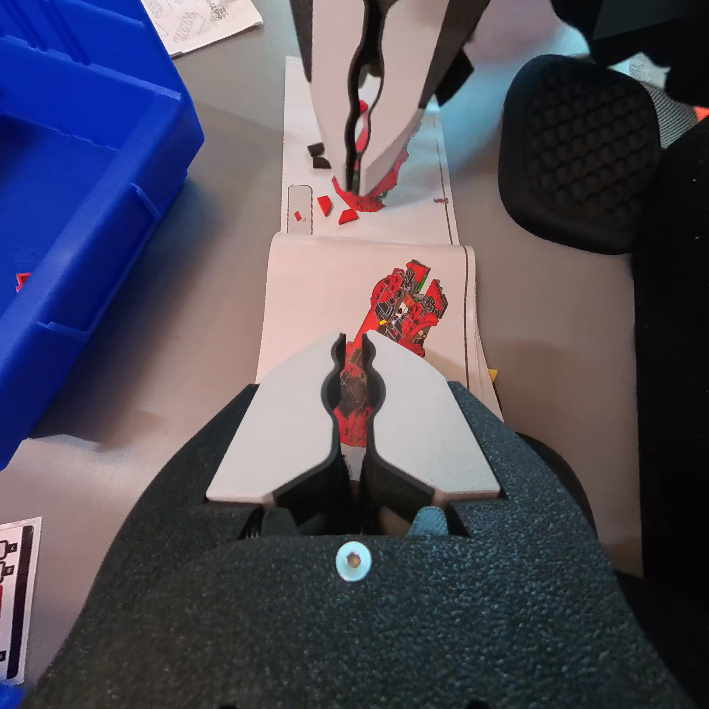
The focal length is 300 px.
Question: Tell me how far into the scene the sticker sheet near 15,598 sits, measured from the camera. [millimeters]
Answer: 137 millimeters or so.

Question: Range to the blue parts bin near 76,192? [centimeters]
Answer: Around 19.2 centimeters.

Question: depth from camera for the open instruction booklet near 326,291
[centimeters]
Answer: 17.9 centimeters.

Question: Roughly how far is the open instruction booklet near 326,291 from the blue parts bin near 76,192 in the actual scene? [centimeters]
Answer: Roughly 17.7 centimeters in a straight line.

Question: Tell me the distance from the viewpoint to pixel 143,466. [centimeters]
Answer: It's about 15.8 centimeters away.

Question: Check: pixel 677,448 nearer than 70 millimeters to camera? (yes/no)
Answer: no

